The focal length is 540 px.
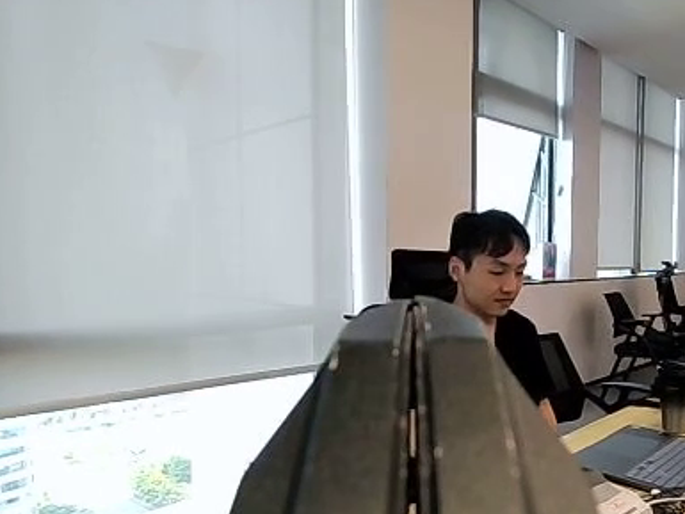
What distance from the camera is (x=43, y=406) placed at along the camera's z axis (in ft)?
4.916

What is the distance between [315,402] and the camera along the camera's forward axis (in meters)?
0.070

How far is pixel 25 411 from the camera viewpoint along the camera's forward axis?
147.3cm

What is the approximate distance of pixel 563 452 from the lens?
0.062 m

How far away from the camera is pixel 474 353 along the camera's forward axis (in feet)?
0.243

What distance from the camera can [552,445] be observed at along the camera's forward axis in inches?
2.46

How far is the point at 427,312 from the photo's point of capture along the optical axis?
89mm
